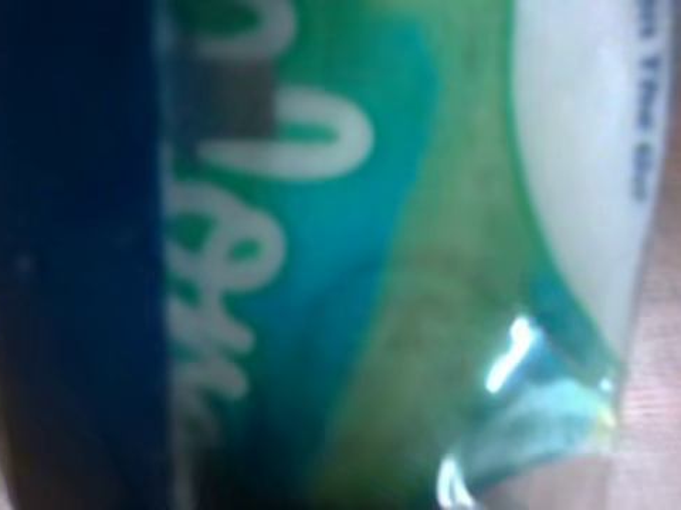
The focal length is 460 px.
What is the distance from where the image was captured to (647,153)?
0.344ft

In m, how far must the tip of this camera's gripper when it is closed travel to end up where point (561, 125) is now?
0.081

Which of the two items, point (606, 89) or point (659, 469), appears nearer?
point (606, 89)

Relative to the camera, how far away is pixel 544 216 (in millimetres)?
107

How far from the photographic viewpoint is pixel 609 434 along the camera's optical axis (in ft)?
0.411

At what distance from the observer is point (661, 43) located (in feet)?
0.323

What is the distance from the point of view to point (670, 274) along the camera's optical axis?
11.4cm

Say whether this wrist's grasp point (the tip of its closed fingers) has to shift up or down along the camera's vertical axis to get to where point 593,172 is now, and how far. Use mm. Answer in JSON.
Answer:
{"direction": "up", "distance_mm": 53}

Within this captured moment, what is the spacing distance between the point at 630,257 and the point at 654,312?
0.017 metres

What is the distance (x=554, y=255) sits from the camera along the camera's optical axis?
0.110 metres

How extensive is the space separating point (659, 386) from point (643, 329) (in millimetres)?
18

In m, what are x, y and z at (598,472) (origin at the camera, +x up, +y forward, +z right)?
(-0.060, 0.128, 0.071)

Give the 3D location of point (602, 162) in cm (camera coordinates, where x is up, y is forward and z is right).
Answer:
(2.1, 10.4, 5.8)

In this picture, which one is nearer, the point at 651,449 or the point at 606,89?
the point at 606,89

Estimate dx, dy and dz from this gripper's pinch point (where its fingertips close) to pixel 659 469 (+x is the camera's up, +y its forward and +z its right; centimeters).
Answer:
(-2.6, 3.5, 9.3)

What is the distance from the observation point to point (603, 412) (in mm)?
123

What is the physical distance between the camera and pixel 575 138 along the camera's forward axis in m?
0.102

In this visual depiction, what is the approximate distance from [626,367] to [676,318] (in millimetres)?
17

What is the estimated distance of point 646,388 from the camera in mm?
122

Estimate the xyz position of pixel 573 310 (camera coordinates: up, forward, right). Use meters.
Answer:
(-0.014, 0.115, 0.057)

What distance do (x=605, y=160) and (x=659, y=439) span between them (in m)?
0.080
